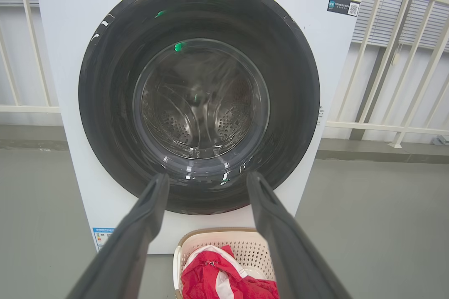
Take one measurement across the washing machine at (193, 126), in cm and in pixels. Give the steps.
Real size: about 61.2 cm
Opposite edges: (64, 126), (323, 126)
Size in the image = 323 - 64 = 259 px
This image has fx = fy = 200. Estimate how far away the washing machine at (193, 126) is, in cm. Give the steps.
Depth = focal length * real size / size in the image = 200 * 61.2 / 259 = 47.3 cm
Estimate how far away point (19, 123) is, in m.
1.40
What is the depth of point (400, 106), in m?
1.48
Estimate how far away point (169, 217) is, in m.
0.58
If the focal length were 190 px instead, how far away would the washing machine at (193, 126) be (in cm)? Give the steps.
Depth = focal length * real size / size in the image = 190 * 61.2 / 259 = 44.9 cm
